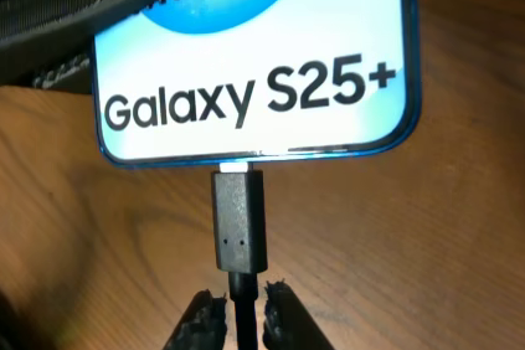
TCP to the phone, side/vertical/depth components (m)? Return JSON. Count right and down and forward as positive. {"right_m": 0.007, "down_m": -0.056, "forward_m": 0.011}
